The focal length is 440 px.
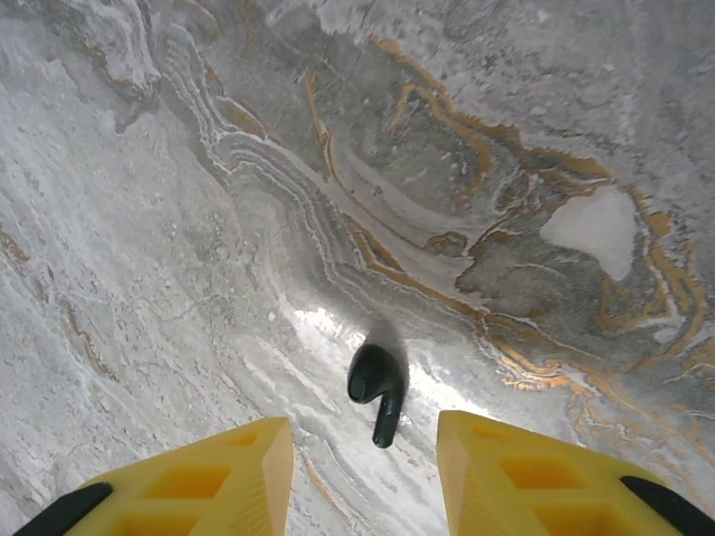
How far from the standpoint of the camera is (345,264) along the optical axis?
12.0 cm

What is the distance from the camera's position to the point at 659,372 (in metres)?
0.10

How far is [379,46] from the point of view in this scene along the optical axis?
0.10 metres

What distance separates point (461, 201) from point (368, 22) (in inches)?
1.89

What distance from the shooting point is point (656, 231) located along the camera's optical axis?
3.76 inches

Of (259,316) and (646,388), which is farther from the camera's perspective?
(259,316)

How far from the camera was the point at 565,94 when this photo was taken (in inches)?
3.71

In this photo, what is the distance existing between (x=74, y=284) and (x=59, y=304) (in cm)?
1.2

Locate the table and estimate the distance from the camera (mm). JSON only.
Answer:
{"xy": [169, 223], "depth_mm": 135}

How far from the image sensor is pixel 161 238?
13.7 centimetres

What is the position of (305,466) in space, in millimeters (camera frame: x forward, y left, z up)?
(142, 18, -65)

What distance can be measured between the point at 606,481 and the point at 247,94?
115 millimetres

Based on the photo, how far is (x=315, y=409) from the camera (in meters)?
0.14

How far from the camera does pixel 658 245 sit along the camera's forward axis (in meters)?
0.10

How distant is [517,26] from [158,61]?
95mm

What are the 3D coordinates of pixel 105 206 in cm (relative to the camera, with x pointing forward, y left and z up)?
(14.0, 8.2, 2.0)

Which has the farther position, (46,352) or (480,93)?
(46,352)
